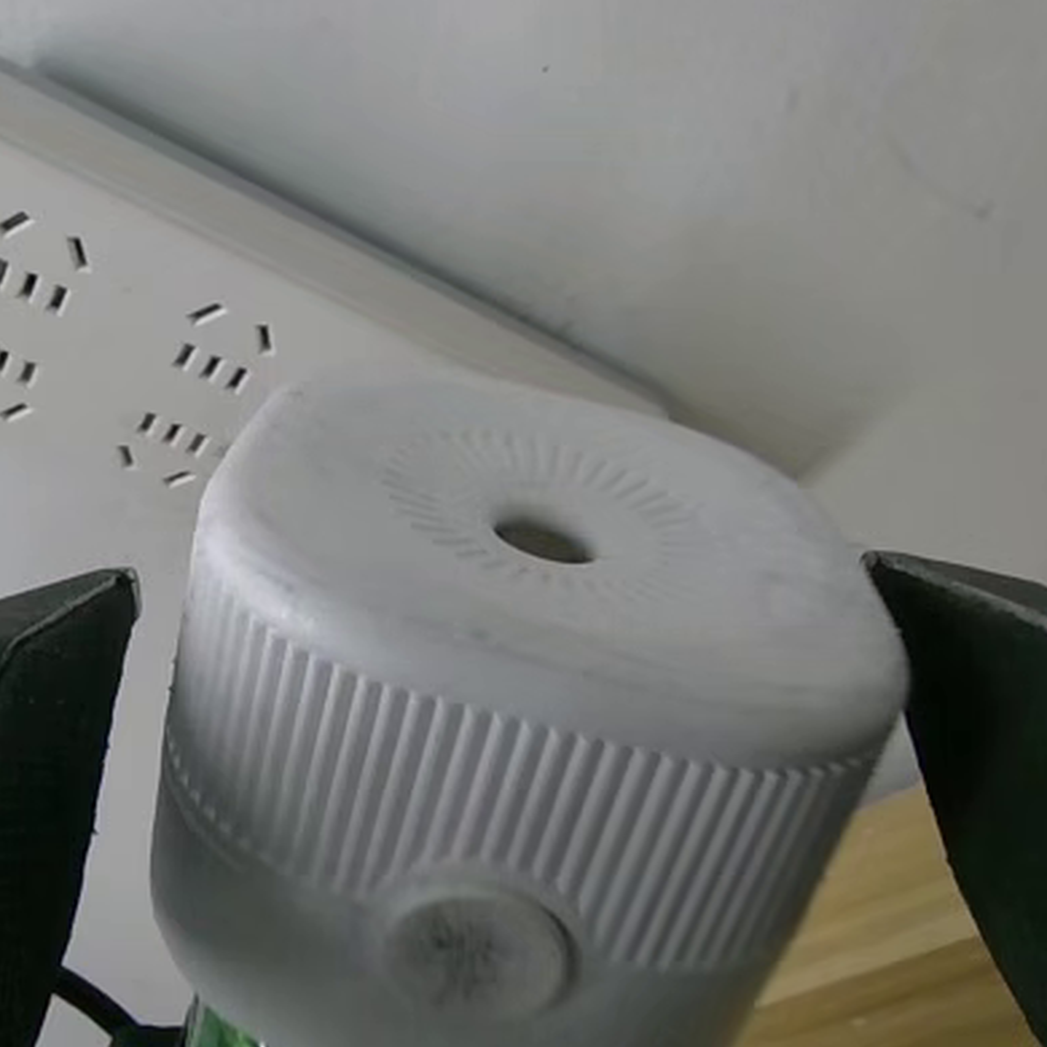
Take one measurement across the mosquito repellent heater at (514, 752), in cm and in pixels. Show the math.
True size ≈ 5.0 cm
Opposite edges: (175, 672), (841, 829)
Apparent size = √((841 - 175)² + (829 - 672)²) = 684 px
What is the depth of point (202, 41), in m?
0.21
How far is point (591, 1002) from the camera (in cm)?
7.7
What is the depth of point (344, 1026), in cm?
8.1
